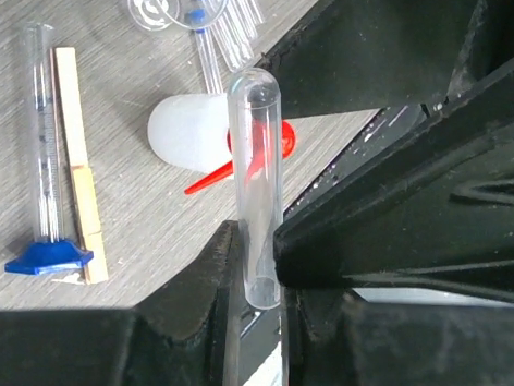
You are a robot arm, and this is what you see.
Is the wooden stick near (x=64, y=53) less or more of a hazard to an arm working on the left side of the view than to one on the right? more
To carry the wooden stick near (x=64, y=53) over to the long tube near (x=254, y=95), should the arm head toward the right side of the frame? yes
